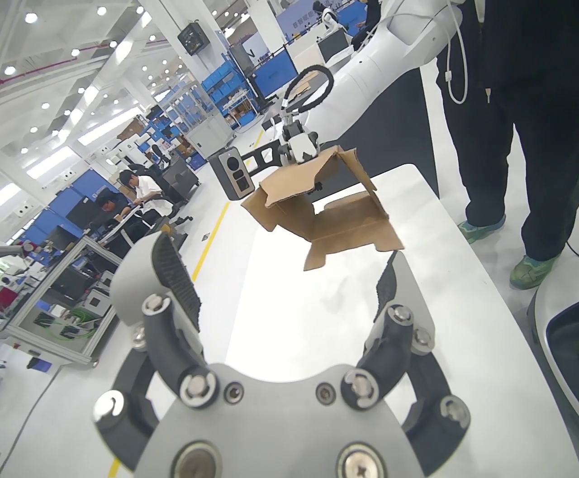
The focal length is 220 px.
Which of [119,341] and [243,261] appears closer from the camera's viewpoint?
[243,261]

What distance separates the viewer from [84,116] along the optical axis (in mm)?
5381

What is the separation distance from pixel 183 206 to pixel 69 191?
2218 millimetres

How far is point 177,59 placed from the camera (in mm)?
5261

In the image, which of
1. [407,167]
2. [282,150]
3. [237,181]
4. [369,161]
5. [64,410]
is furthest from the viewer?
[64,410]

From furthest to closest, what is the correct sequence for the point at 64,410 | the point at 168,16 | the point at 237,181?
the point at 168,16 > the point at 64,410 > the point at 237,181

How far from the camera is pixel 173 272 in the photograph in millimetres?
97

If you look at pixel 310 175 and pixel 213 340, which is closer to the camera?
pixel 310 175

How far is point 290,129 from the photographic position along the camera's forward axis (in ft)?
0.78

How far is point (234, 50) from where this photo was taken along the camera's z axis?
4724mm

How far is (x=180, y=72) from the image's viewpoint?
5.43 metres

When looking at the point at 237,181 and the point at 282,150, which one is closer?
the point at 282,150

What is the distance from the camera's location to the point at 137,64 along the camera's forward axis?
5.20 metres

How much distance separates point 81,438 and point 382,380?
2.75m

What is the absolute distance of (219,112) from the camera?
4802 mm

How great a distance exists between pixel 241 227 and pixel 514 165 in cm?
220.6

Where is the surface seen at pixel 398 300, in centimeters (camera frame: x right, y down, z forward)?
(4.8, 2.4, 8.9)

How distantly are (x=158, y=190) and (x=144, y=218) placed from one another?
470mm

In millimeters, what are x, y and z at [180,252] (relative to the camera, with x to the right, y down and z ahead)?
(-1350, 138, 2841)

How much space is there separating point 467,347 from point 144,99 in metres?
7.81

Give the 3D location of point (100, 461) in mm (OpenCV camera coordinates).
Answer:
(-1281, 1542, 1316)

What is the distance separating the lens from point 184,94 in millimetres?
4564

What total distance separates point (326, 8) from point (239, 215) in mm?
3937
